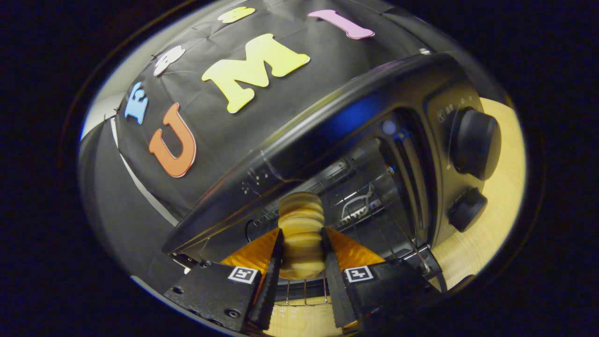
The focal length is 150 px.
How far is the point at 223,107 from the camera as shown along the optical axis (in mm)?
405

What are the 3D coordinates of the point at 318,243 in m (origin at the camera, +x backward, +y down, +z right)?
(-0.117, 0.066, 0.013)

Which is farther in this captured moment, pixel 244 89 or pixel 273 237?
pixel 244 89

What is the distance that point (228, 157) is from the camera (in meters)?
0.446

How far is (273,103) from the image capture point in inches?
15.44

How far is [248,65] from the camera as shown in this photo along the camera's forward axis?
36.0cm

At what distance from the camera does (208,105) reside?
40.3 centimetres

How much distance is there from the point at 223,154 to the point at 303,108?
295mm

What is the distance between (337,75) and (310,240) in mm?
467

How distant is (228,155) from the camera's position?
1.462 feet

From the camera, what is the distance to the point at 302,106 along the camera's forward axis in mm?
387

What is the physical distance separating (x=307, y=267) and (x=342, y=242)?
0.119 feet

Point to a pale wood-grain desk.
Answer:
(503, 196)

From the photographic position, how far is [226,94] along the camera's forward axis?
0.393m

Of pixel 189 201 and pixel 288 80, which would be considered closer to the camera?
pixel 288 80

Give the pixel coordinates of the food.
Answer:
(301,233)

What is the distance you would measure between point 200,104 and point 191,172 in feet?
0.965

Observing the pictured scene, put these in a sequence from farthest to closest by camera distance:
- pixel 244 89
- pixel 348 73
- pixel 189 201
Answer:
pixel 189 201 → pixel 244 89 → pixel 348 73

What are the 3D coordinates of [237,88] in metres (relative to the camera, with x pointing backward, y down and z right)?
(-0.386, -0.319, -0.209)

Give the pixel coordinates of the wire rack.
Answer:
(346, 206)

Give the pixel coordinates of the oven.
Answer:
[355, 140]
